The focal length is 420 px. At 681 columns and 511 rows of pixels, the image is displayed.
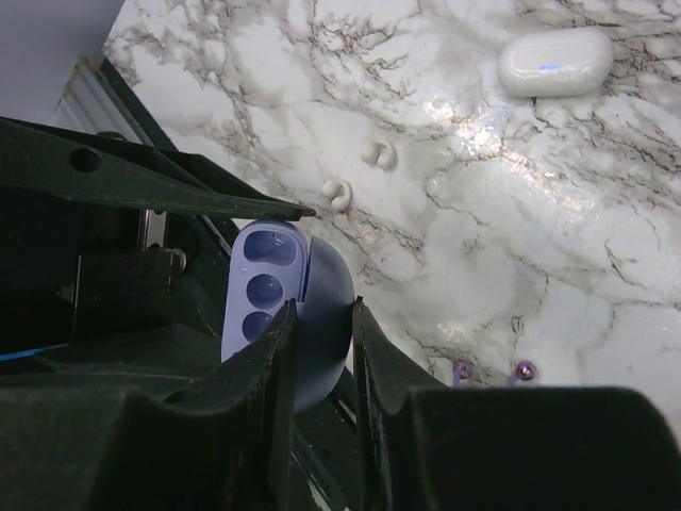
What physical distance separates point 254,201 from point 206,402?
9.8cm

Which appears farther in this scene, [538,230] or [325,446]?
[325,446]

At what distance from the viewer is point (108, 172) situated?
14.3 centimetres

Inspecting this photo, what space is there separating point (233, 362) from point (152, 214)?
0.440 feet

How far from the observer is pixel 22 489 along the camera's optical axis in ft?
0.108

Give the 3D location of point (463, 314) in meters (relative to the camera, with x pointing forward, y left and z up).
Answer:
(0.299, -0.086, -0.041)

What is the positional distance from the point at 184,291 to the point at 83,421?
43.4cm

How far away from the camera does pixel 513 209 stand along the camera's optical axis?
286mm

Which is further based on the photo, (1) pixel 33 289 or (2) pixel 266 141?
(2) pixel 266 141

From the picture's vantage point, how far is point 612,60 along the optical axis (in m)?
0.248

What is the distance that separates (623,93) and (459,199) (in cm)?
11.8

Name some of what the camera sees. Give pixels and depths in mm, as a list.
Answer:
- white oval case (554,58): 256 mm

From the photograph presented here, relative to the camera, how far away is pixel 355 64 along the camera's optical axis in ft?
1.173

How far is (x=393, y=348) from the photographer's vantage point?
3.96 inches

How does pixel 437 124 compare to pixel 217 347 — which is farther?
pixel 437 124

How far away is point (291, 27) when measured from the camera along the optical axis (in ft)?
1.304

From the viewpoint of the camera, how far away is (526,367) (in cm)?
26.8

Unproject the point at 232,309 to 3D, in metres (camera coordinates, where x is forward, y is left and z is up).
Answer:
(0.153, 0.041, -0.019)
